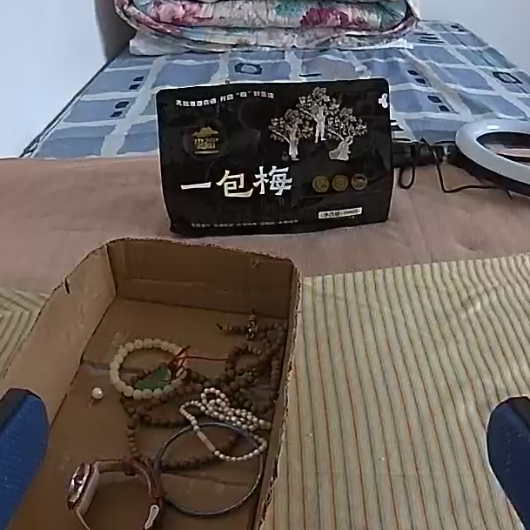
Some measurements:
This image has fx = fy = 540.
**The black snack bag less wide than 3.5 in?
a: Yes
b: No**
b

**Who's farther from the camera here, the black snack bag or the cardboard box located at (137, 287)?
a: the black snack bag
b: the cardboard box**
a

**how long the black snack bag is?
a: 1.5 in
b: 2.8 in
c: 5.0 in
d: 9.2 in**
d

